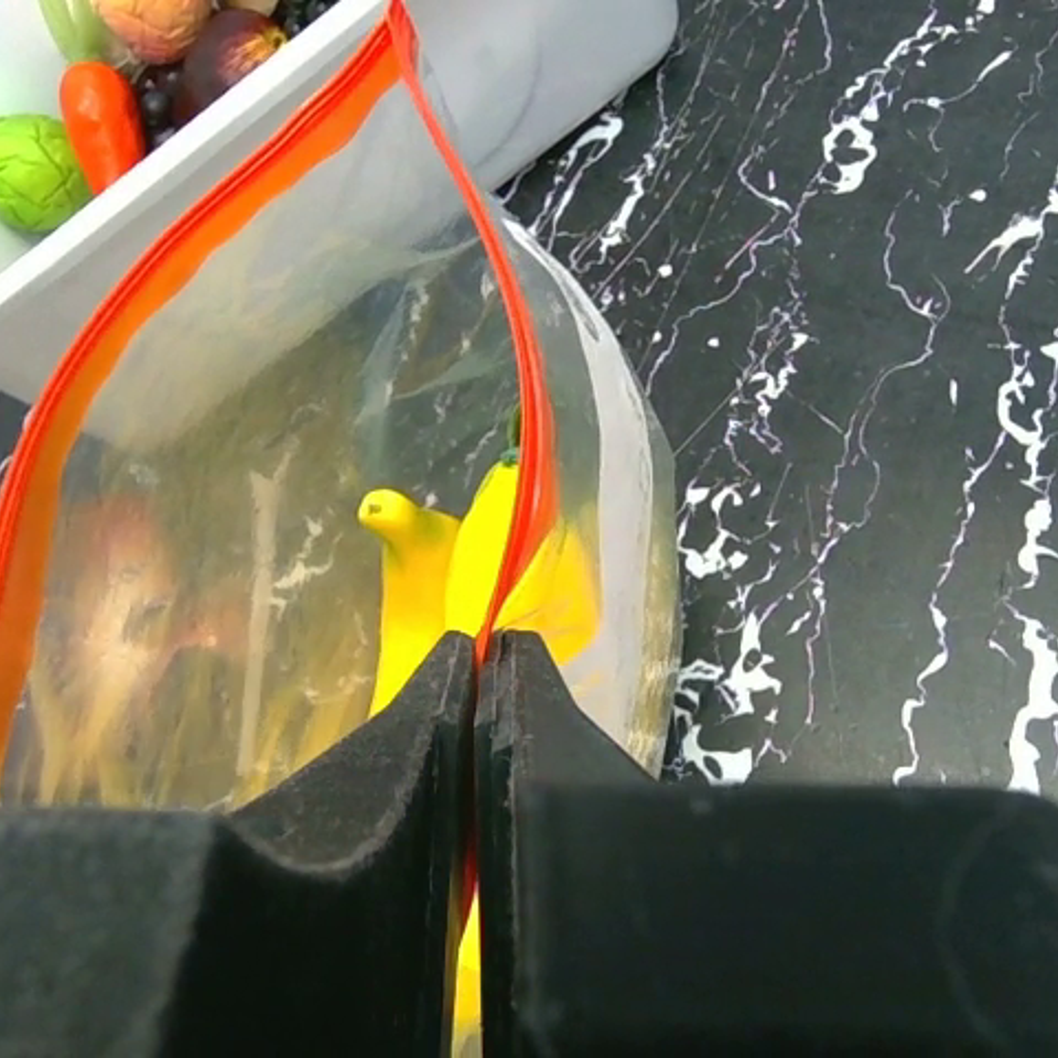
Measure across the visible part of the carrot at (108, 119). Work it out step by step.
Real span ≈ 4.0 cm
Edges: (69, 133), (138, 110)
Apparent span = √((138 − 69)² + (133 − 110)²) = 73 px
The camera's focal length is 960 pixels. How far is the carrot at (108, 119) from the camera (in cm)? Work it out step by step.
Depth = focal length × real span ÷ apparent span = 960 × 4.0 ÷ 73 = 52.6 cm
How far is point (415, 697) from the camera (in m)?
0.12
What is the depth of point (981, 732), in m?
0.33
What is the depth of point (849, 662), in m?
0.35
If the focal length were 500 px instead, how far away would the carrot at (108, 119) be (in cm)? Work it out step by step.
Depth = focal length × real span ÷ apparent span = 500 × 4.0 ÷ 73 = 27.4 cm
